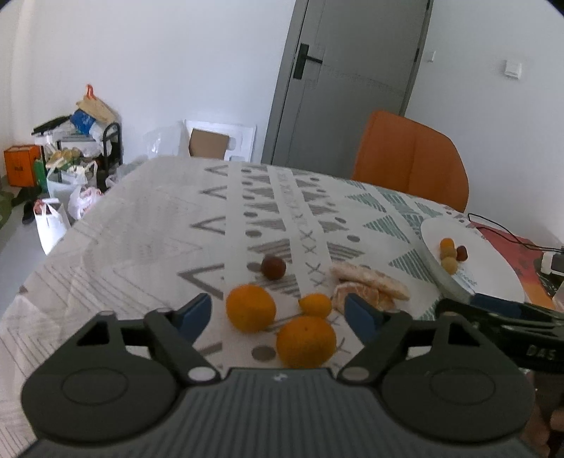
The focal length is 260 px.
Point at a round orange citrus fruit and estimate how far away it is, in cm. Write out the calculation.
Position in the image: (251, 309)
Edge pixels: (236, 287), (264, 329)
Span in the image = sqrt((264 - 236)**2 + (329 - 287)**2) = 50 px
True span ~ 3.9 cm
Depth = focal length * true span / span in the image = 260 * 3.9 / 50 = 20.3 cm
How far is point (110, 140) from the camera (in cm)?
137.0
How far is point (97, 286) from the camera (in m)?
0.191
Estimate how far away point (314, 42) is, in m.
1.258
